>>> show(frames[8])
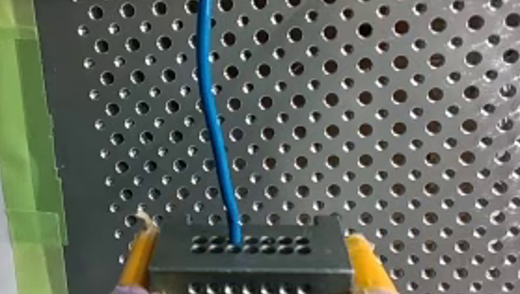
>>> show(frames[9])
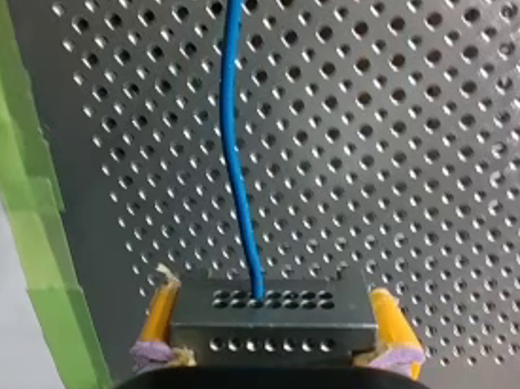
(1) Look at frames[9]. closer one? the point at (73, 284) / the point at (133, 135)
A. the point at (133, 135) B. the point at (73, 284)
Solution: A.
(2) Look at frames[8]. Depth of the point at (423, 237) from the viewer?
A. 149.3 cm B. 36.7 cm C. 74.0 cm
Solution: B.
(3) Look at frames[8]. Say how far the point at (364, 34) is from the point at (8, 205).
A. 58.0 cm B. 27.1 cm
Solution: B.
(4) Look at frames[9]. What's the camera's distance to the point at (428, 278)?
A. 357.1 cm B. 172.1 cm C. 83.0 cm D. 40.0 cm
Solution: D.
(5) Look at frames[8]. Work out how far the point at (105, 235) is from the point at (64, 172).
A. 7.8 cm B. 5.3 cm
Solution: B.
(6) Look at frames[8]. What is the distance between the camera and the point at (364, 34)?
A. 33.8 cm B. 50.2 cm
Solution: A.
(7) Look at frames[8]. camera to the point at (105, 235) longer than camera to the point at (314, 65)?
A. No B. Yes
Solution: B.
